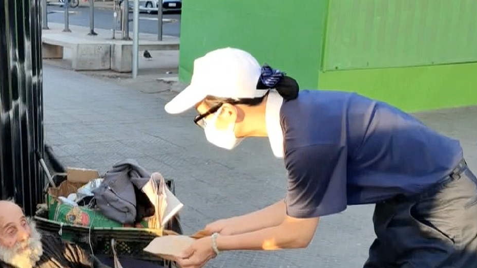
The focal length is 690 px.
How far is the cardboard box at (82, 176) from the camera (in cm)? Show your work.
Edge pixels: (66, 173), (99, 176)
True span ~ 22.9 cm
Span in the image = sqrt((99 - 66)**2 + (176 - 173)**2) = 33 px
Distance from the camera = focal length * true span / span in the image = 690 * 22.9 / 33 = 478.8 cm
